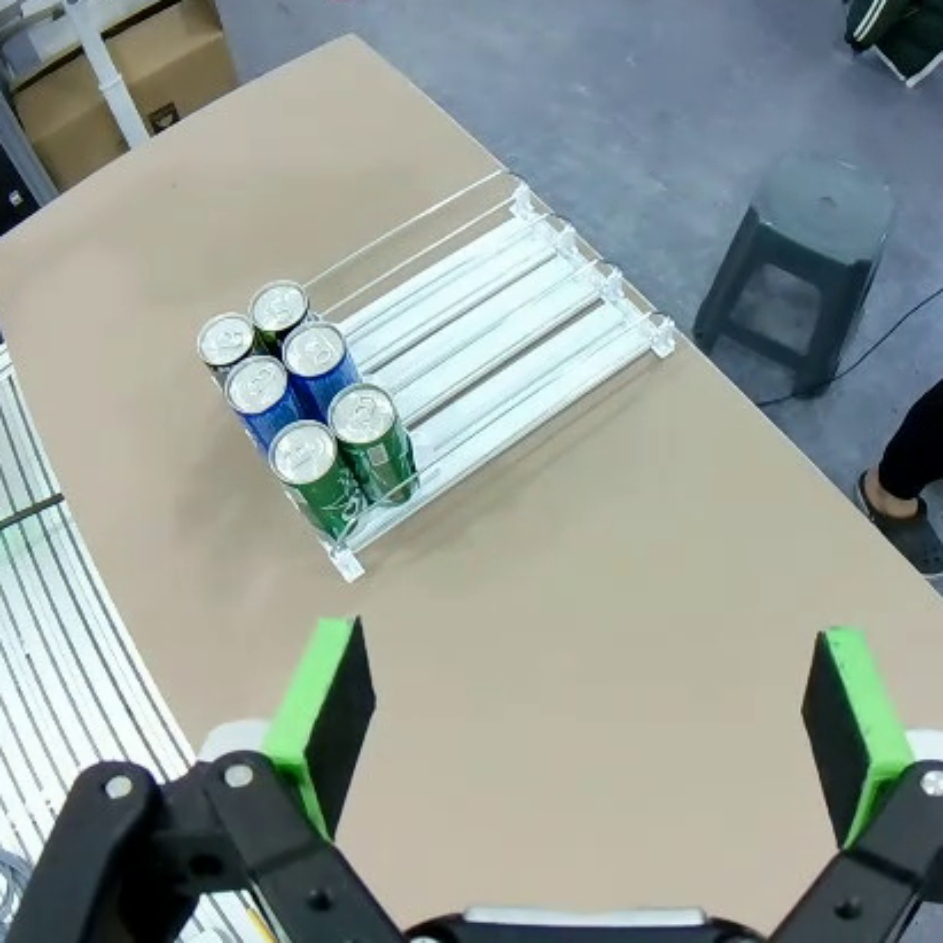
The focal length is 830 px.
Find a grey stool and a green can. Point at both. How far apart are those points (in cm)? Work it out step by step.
Grey stool: pixel (817, 219), depth: about 149.0 cm
Green can: pixel (375, 439), depth: about 59.7 cm
Offset in the image plane: about 72.0 cm
Depth offset = 149.0 - 59.7 = 89.3 cm
Straight-line distance = sqrt(offset in the image plane^2 + depth offset^2) = sqrt(72.0^2 + 89.3^2) = 114.7 cm
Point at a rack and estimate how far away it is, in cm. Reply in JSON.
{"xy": [512, 322], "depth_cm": 80.5}
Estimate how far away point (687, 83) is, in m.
2.258
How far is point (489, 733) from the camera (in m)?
0.627
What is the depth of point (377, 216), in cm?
87.4
